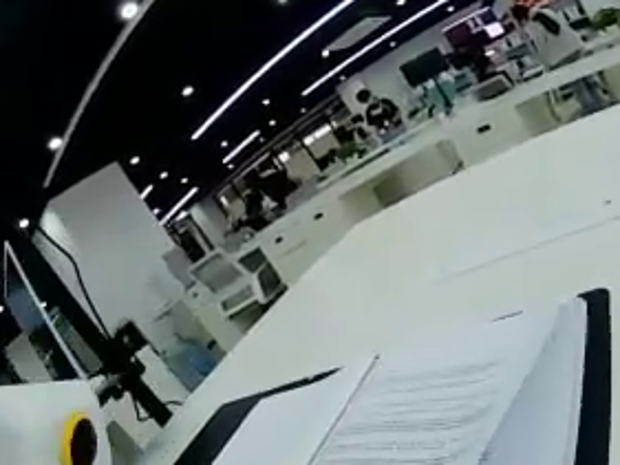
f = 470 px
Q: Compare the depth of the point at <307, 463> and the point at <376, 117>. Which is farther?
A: the point at <376, 117>
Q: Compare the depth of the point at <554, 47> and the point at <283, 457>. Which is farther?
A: the point at <554, 47>
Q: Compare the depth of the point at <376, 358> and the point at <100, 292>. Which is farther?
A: the point at <100, 292>
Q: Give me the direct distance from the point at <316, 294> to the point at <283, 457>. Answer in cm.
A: 47.7 centimetres
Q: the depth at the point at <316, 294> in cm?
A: 80.8 centimetres
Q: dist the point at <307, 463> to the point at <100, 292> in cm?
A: 459.1 centimetres
